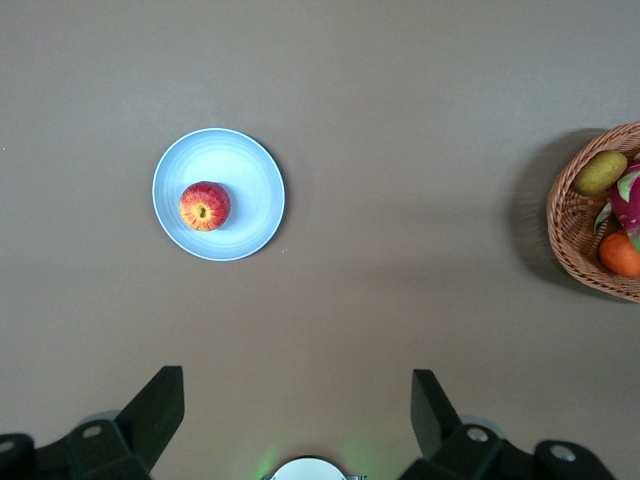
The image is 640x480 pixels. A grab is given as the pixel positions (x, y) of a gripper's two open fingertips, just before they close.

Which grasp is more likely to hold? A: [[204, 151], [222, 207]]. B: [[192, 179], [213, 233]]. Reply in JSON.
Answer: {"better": "B", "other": "finger_hits_object"}

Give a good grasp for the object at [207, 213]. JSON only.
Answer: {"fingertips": [[196, 176], [220, 233]]}

